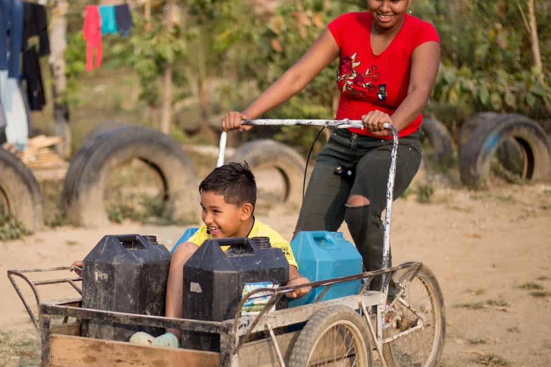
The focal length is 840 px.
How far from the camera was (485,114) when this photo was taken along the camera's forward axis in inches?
491

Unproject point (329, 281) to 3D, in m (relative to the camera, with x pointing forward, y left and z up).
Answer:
(3.43, -0.22, -0.40)

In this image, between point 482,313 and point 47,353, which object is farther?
point 482,313

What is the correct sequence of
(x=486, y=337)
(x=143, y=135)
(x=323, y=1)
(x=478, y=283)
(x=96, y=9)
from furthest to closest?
1. (x=323, y=1)
2. (x=96, y=9)
3. (x=143, y=135)
4. (x=478, y=283)
5. (x=486, y=337)

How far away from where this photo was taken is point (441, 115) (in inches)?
658

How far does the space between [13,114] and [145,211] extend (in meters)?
2.98

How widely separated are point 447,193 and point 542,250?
331 cm

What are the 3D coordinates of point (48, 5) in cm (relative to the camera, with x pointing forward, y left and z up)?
(1197, 326, 256)

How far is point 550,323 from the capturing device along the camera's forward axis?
5.99 m

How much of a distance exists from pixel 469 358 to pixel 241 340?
2.62 meters

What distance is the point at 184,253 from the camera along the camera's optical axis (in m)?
3.60

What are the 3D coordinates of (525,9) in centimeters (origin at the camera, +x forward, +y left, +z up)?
(1640, -478, 333)

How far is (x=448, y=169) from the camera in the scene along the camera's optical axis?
43.3 ft

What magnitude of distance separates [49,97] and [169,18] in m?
6.30

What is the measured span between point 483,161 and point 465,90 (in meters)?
3.38

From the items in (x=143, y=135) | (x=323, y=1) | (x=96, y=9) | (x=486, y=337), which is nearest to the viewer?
(x=486, y=337)

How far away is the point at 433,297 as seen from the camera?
4.89 metres

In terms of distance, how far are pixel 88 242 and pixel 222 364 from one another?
19.5 feet

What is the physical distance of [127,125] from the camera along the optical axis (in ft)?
32.5

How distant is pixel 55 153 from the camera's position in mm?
14719

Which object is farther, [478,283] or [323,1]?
[323,1]

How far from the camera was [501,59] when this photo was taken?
15515 mm

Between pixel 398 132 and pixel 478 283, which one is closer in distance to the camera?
pixel 398 132
